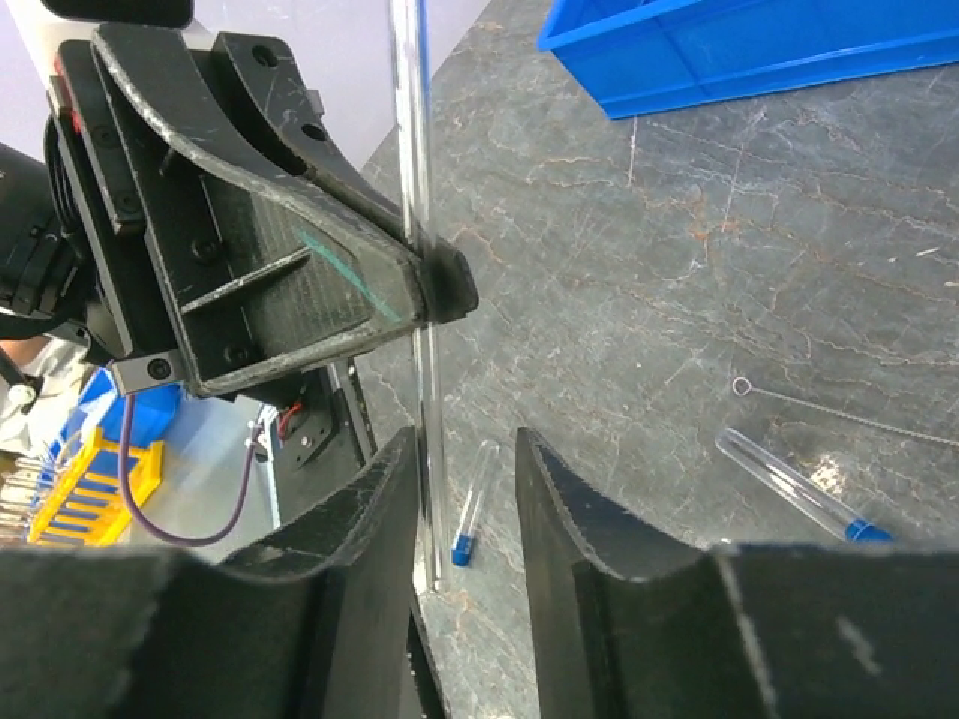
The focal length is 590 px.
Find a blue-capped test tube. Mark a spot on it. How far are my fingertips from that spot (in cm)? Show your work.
Where the fingertips would meet: pixel (469, 442), depth ≈ 14.9 cm
Blue-capped test tube: pixel (484, 471), depth ≈ 40.4 cm
Forward = object depth - fingertip depth = 40.4 - 14.9 = 25.5 cm
Right of the fingertips ≈ 0.7 cm
Down from the fingertips ≈ 5.5 cm
Total distance = sqrt(forward^2 + right^2 + down^2) = sqrt(25.5^2 + 0.7^2 + 5.5^2) = 26.1 cm
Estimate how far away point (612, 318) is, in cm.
37.6
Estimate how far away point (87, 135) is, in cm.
15.3
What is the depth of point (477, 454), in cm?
41.5
